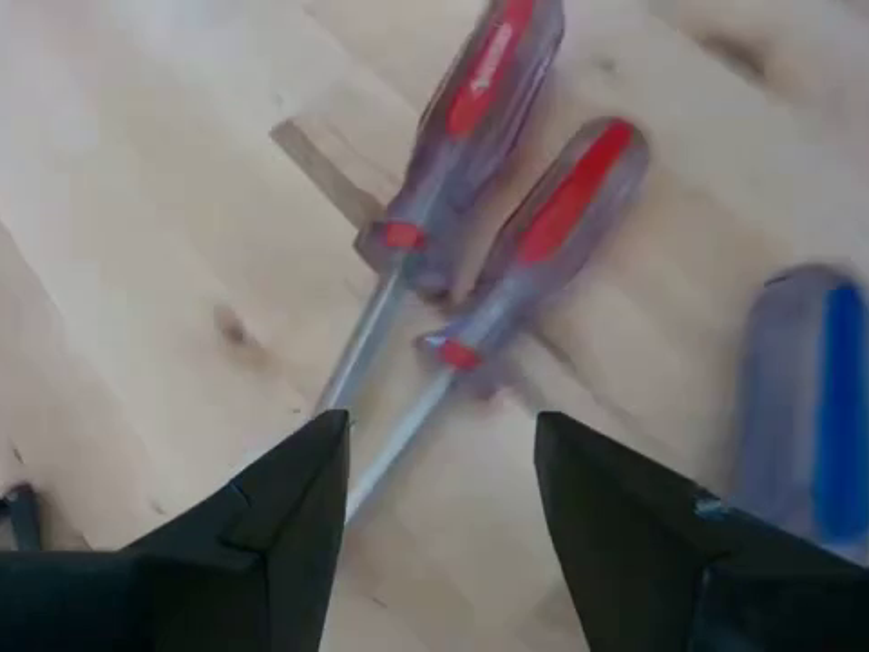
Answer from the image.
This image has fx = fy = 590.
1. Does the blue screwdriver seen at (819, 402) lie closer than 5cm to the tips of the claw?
No.
